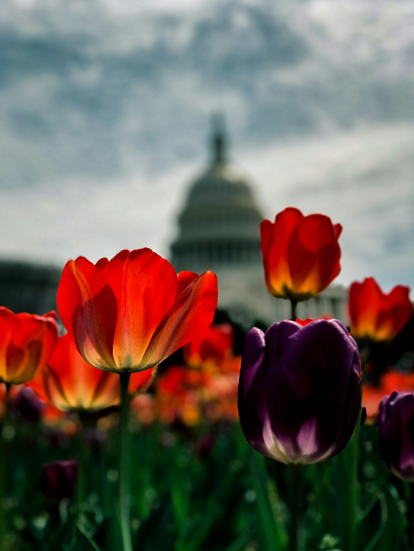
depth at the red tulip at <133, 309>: 15.4 inches
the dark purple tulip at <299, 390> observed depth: 13.9 inches
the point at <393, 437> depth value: 16.5 inches
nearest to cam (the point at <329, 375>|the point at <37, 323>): the point at <329, 375>
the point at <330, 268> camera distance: 19.6 inches
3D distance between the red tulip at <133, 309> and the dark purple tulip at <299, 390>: 3.7 inches
